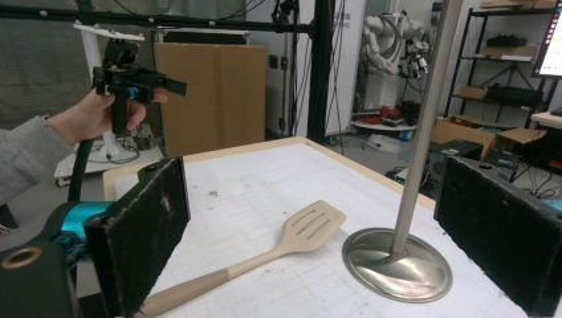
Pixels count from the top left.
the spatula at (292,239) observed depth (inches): 17
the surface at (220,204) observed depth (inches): 21
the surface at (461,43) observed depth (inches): 117
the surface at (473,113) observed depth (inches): 120
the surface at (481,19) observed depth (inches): 114
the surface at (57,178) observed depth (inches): 75
